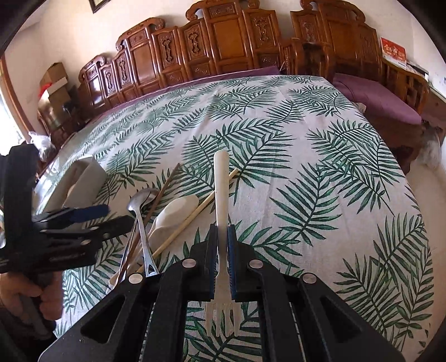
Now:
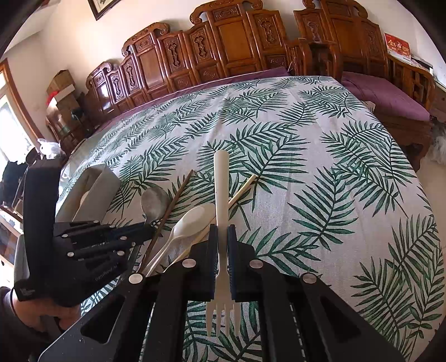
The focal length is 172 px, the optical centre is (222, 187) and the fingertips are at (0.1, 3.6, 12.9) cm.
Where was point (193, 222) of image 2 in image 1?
[174, 213]
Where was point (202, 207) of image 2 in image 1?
[184, 199]
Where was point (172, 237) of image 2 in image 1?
[154, 228]
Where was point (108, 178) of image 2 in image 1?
[95, 171]
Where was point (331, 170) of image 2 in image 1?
[315, 167]
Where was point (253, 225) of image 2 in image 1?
[234, 219]
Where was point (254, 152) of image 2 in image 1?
[239, 147]
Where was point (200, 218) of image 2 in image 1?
[181, 209]
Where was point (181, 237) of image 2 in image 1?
[162, 228]
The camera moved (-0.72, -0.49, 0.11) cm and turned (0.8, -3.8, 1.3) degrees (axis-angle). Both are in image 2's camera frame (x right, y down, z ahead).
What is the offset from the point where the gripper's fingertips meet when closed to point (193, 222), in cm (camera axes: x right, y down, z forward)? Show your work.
Same point in image 1: (174, 213)
Lens distortion: small
Corrected for the turn = (174, 213) rotated by (-0.8, 3.8, -1.3) degrees = (187, 216)
Shift in x = 187 - 193 = -6 px, too small to triangulate
Estimated depth ≈ 18.2 cm
Right of the camera = (x - centre x) · depth / focal length = (193 - 222) · 18.2 / 172 = -3.1 cm
Down from the camera = (y - centre y) · depth / focal length = (222 - 187) · 18.2 / 172 = 3.7 cm
From the fingertips = (right, down, depth) - fingertips = (-3.1, 3.7, 18.2) - (0.1, 3.6, 12.9) = (-3.2, 0.1, 5.3) cm
Between the fingers? no
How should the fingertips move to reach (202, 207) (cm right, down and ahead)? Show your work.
Same point in image 1: (184, 199)
Lens distortion: small
Corrected for the turn = (184, 199) rotated by (-0.8, 3.8, -1.3) degrees = (196, 202)
Shift in x = 196 - 202 = -6 px, too small to triangulate
Estimated depth ≈ 19.5 cm
Right of the camera = (x - centre x) · depth / focal length = (202 - 222) · 19.5 / 172 = -2.3 cm
Down from the camera = (y - centre y) · depth / focal length = (207 - 187) · 19.5 / 172 = 2.3 cm
From the fingertips = (right, down, depth) - fingertips = (-2.3, 2.3, 19.5) - (0.1, 3.6, 12.9) = (-2.4, -1.3, 6.6) cm
Between the fingers? no
